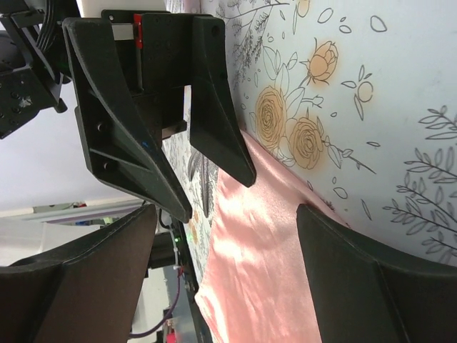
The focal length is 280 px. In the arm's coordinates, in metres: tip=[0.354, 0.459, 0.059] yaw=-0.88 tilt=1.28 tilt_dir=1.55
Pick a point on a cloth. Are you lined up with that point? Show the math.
Cloth: at (254, 294)
Spot straight below the gripper: (291, 202)
Error right in the picture ≈ -0.043 m
Error up in the picture ≈ -0.089 m
Picture right, in the arm's axes = (cos(yaw), sin(yaw)) = (cos(-0.88), sin(-0.88)) = (0.637, -0.771)
Picture up, in the arm's axes = (-sin(yaw), cos(yaw)) = (0.771, 0.637)
Move = error right · picture right + error up · picture up = -0.043 · (0.637, -0.771) + (-0.089) · (0.771, 0.637) = (-0.096, -0.024) m
Target = tip + move = (0.354, 0.459) + (-0.096, -0.024) = (0.258, 0.435) m
Length of the move = √((-0.096)² + (-0.024)²) = 0.099 m
Lined up (within 0.02 m)? 0.099 ≥ 0.02, so no
